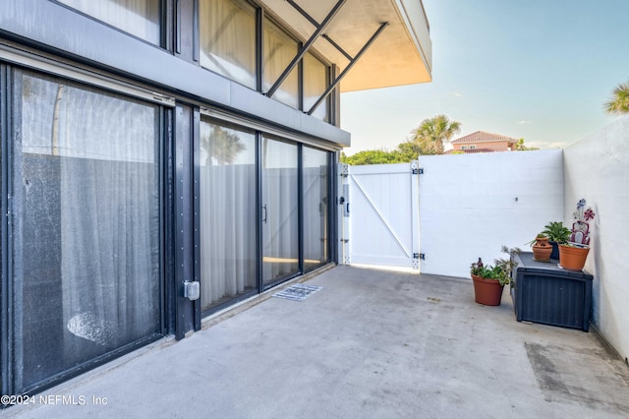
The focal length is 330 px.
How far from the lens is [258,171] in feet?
13.2

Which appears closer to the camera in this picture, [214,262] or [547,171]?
[214,262]

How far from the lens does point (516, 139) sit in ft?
82.2

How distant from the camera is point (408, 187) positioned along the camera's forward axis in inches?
223

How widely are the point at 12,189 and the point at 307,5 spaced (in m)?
3.66

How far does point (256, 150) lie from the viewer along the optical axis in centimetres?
401

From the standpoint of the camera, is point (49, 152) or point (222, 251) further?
point (222, 251)

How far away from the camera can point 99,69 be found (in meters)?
2.23

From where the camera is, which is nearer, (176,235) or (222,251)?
(176,235)

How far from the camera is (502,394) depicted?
2.04 meters

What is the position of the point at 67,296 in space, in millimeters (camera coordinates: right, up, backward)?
(-1594, -561, -2129)

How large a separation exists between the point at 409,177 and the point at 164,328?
14.2ft

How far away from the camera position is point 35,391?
197 cm

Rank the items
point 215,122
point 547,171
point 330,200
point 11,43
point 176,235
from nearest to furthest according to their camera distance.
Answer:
1. point 11,43
2. point 176,235
3. point 215,122
4. point 547,171
5. point 330,200

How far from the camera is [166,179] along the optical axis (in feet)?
9.12

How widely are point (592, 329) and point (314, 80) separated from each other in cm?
488

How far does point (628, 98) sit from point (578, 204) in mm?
11552

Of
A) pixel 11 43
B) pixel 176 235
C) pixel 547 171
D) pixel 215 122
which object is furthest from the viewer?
pixel 547 171

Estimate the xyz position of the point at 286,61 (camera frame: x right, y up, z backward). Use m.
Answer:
(-0.40, 2.14, -4.77)

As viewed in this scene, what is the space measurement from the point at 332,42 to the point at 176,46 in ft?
9.94

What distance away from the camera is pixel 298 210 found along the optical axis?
5.00 metres

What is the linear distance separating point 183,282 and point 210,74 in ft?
6.25

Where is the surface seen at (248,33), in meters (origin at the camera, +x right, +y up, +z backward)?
(-0.79, 2.08, -3.92)
